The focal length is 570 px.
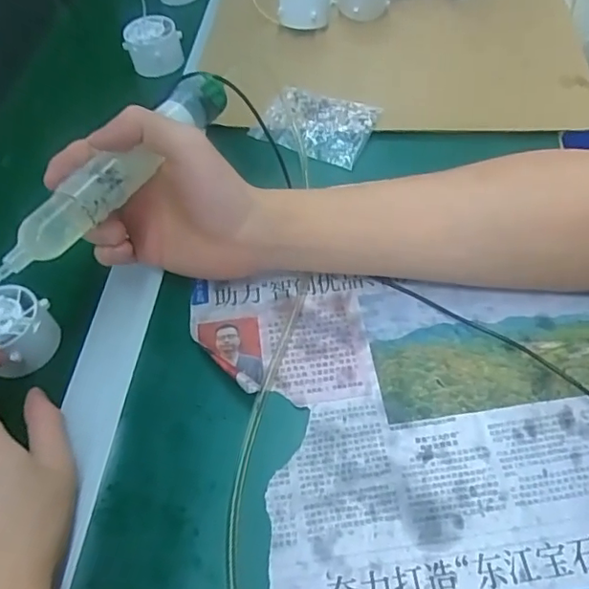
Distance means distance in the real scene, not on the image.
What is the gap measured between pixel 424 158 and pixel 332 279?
0.477ft

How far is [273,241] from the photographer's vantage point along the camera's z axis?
359mm

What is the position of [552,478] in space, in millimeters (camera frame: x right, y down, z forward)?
(141, 100, 308)

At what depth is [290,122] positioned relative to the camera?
47.8 centimetres

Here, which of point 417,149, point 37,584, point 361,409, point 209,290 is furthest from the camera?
point 417,149

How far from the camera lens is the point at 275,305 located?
385 mm

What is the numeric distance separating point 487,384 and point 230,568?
17.9 centimetres

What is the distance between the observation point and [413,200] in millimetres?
358

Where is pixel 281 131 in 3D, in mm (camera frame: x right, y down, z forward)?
(-11, -138, 480)

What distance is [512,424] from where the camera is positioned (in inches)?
12.88

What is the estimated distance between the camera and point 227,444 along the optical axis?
330 millimetres

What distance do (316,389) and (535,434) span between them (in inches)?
5.07

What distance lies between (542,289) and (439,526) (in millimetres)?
171

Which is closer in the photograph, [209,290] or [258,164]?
[209,290]

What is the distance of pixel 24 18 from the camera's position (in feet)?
4.49

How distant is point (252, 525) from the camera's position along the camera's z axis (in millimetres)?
305

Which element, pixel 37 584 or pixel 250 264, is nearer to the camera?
pixel 37 584

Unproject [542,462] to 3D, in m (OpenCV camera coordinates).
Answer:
(0.138, 0.093, 0.314)

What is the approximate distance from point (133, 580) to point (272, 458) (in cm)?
9.2

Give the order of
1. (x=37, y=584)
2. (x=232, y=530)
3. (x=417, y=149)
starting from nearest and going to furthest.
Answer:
1. (x=37, y=584)
2. (x=232, y=530)
3. (x=417, y=149)

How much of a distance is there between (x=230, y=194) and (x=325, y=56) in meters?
0.31

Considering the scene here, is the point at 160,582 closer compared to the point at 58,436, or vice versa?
the point at 160,582

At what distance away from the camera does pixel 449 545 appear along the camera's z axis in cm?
29.3
